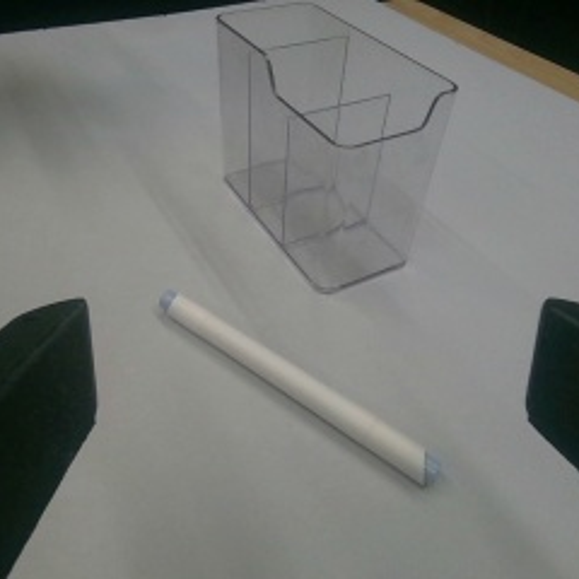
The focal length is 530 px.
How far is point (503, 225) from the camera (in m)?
0.33
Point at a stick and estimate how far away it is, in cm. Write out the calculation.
Location: (297, 387)
Endpoints: (162, 294), (437, 477)
Span in the image = √((437 - 162)² + (477 - 294)²) = 330 px
True span ≈ 14.7 cm
Depth = focal length · true span / span in the image = 530 · 14.7 / 330 = 23.6 cm
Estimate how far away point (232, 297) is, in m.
0.28
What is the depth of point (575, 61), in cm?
153.8
